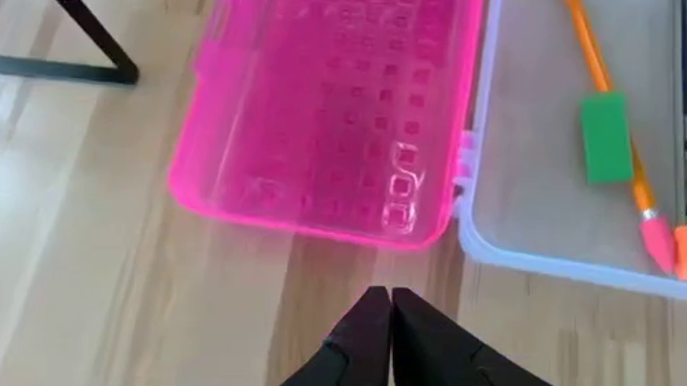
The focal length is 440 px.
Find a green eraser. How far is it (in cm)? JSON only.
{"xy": [604, 111], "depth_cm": 22.6}
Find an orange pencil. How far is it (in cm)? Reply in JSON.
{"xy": [656, 226], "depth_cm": 21.3}
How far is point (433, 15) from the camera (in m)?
0.261
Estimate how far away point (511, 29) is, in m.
0.258
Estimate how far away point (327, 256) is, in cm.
22.7
